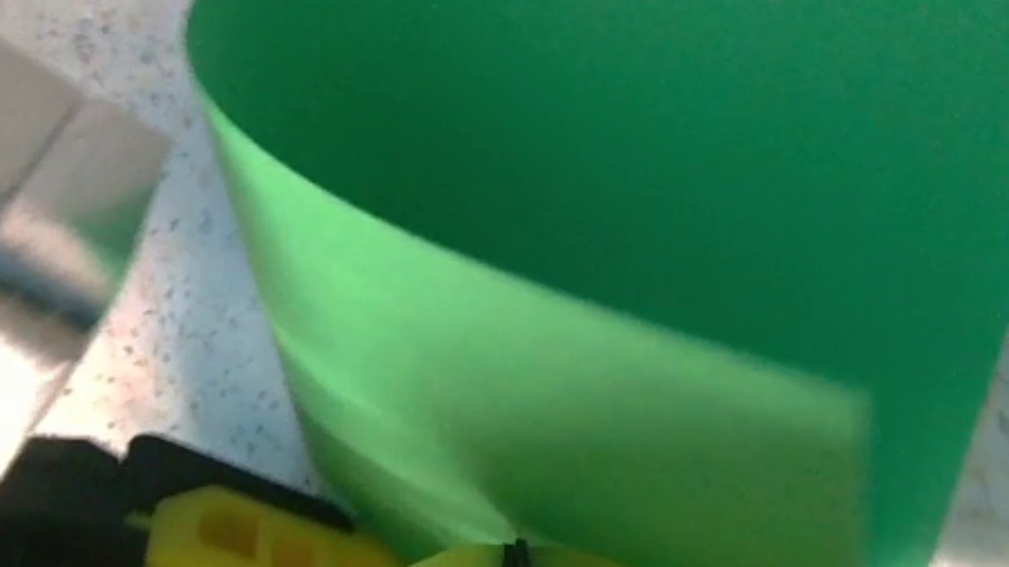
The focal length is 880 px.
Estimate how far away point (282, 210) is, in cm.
8.7
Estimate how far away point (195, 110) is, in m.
0.162
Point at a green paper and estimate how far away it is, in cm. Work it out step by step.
Position in the image: (809, 132)
Edge pixels: (219, 146), (1008, 321)
Size in pixels = sqrt((1008 - 219)^2 + (321 - 146)^2) = 808 px
Real size ≈ 8.4 cm
Distance from the camera = focal length * real size / size in pixels = 880 * 8.4 / 808 = 9.1 cm
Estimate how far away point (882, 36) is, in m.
0.089
